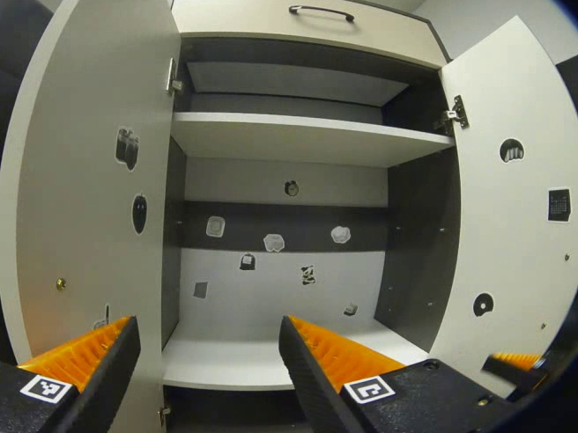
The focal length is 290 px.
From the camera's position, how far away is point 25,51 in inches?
18.14

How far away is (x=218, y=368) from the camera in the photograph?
40.4 cm

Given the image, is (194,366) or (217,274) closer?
(194,366)

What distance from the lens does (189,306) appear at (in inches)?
23.83

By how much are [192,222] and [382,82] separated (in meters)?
0.583

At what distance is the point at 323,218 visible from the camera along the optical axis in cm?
65.3

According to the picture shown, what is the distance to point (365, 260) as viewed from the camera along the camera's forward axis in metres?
0.680

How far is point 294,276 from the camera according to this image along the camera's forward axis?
0.647 meters

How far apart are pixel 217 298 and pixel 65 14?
2.113ft

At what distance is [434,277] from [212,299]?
489 millimetres

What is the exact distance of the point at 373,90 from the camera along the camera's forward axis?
2.044ft

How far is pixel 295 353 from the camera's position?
121 mm

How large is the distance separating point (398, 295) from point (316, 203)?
316 mm

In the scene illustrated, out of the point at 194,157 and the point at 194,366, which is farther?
the point at 194,157

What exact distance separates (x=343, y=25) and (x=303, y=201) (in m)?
0.447

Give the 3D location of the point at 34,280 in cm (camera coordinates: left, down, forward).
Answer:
(12.3, 4.1, 9.5)

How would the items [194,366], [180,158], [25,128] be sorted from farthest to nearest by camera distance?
[180,158], [194,366], [25,128]

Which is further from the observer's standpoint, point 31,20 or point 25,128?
point 31,20

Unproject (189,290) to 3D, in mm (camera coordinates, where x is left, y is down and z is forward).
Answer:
(220, 201, 603)

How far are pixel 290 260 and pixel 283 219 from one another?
4.31 inches

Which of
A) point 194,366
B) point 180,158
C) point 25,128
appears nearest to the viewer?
point 25,128

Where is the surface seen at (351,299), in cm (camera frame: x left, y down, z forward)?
(-16.7, 23.6, 68.0)

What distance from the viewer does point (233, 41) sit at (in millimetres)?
426
